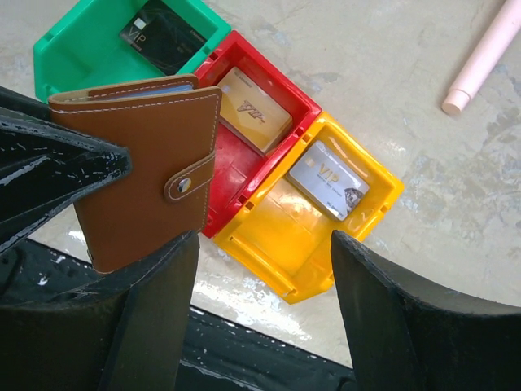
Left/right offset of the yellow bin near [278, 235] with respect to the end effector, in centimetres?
Right by 1.5 cm.

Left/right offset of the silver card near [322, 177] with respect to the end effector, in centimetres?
Right by 6.6 cm.

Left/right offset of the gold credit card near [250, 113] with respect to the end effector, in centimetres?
Left by 1.8 cm.

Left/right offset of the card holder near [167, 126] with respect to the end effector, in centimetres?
Left by 4.7 cm.

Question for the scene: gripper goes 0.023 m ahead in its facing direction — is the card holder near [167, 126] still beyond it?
Yes.

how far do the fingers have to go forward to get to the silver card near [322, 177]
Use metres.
0.177 m.

